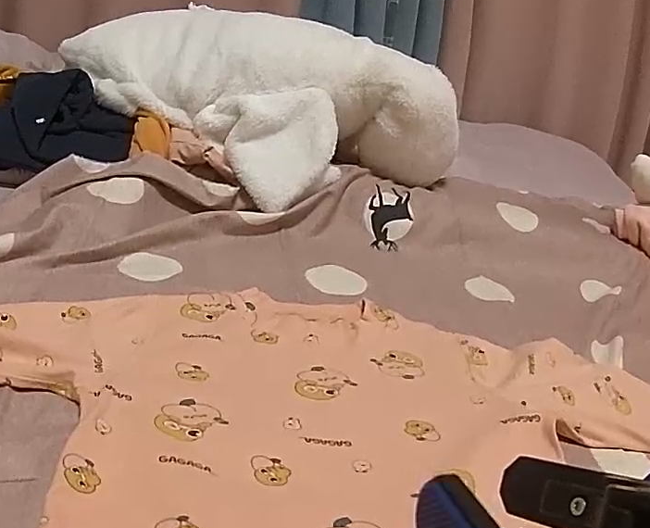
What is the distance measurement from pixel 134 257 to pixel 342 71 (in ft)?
1.18

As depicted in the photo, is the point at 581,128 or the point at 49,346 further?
the point at 581,128

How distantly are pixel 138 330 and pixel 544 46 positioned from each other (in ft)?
4.59

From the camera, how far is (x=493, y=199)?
0.78m

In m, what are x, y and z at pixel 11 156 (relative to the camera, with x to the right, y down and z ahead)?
(-0.399, -0.150, 0.651)

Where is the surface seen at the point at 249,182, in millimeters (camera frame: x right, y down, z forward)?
(-88, -97, 674)

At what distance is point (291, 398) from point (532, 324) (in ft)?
1.04

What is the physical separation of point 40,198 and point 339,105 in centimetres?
38.3

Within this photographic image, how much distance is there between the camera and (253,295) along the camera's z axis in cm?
50.9

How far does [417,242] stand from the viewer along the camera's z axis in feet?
2.32

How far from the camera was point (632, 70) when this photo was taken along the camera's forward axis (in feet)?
4.80

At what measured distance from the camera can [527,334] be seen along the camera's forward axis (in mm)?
558

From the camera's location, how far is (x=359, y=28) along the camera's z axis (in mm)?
1352

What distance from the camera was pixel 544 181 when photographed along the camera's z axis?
1059 mm

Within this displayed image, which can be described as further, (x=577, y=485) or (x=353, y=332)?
(x=353, y=332)

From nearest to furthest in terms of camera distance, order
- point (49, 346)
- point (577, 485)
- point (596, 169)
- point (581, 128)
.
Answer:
point (577, 485) → point (49, 346) → point (596, 169) → point (581, 128)

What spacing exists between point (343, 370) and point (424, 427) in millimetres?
82

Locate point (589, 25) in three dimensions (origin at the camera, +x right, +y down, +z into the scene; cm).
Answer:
(77.9, -66.7, 138.3)

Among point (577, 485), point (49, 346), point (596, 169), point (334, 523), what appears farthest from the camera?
point (596, 169)

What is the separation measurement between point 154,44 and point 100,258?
378 mm

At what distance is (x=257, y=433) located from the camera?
0.34 m

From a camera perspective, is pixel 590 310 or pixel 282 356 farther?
pixel 590 310

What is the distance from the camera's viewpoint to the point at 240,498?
285 mm
